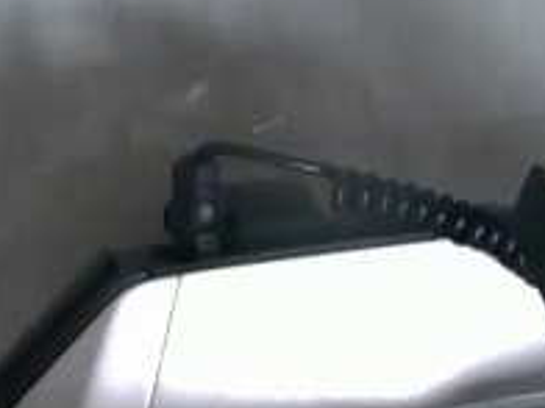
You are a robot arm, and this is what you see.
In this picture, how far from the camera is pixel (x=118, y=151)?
approximately 63.2cm

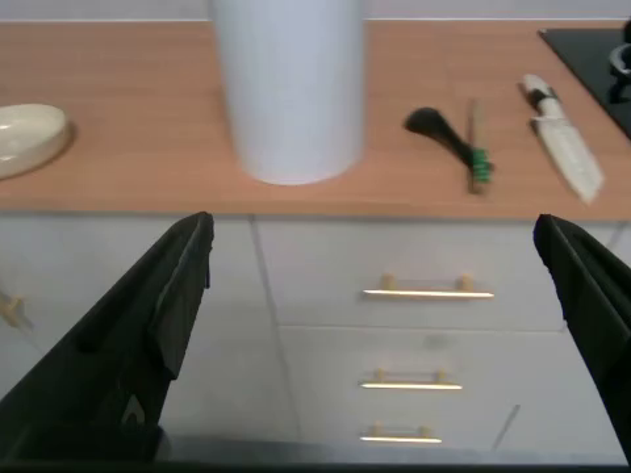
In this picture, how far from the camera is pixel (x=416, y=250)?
approximately 44.4cm

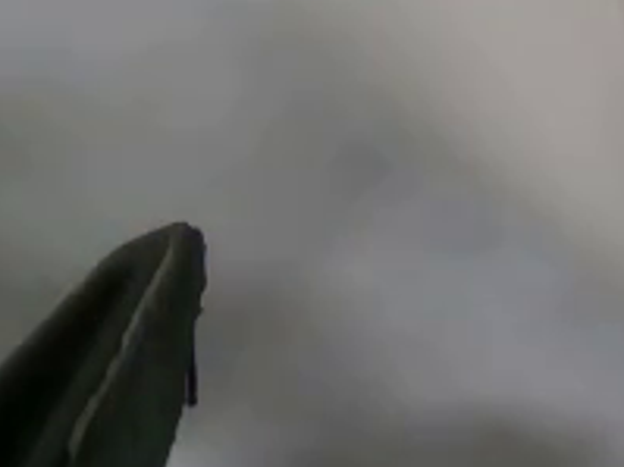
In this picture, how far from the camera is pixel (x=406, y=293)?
approximately 92.6cm

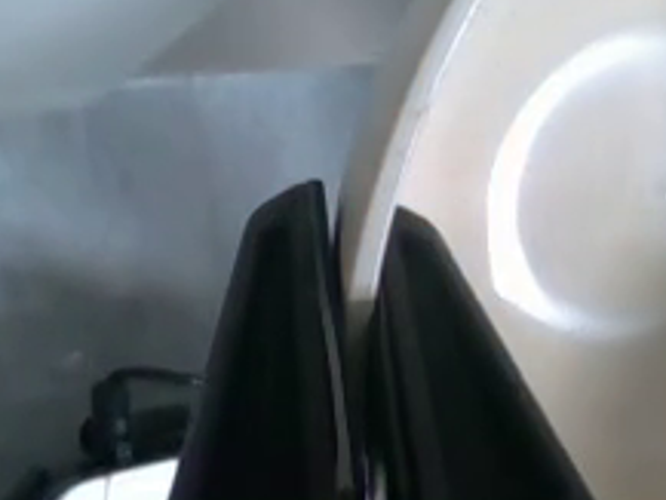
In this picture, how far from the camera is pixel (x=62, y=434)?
approximately 76.4cm

